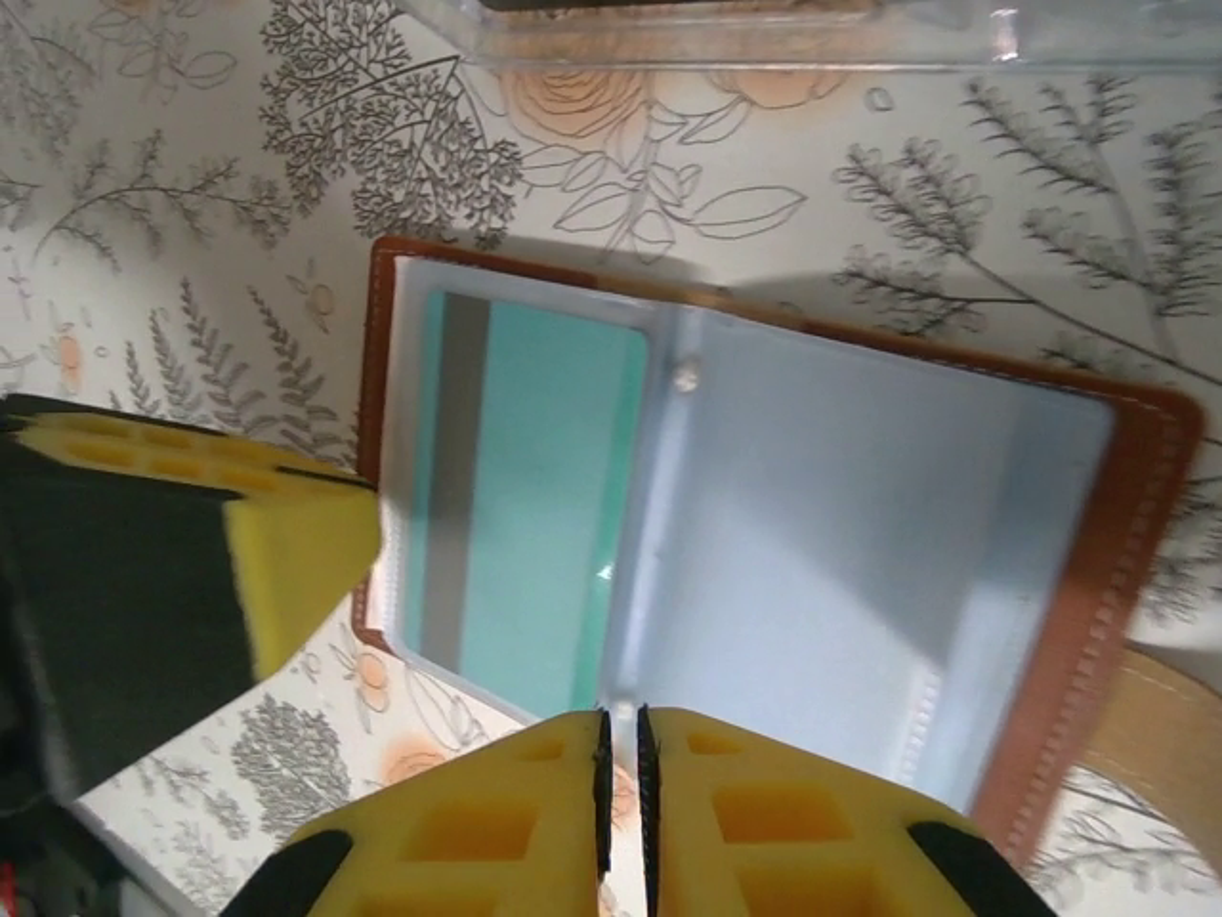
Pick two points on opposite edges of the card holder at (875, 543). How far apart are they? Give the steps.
Real size: about 16.0 cm
Opposite edges: (360, 471), (1121, 631)
Apparent size = sqrt((1121 - 360)^2 + (631 - 471)^2) = 778 px
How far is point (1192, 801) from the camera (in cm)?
11.6
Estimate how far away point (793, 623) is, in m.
0.131
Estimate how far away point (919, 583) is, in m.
0.120
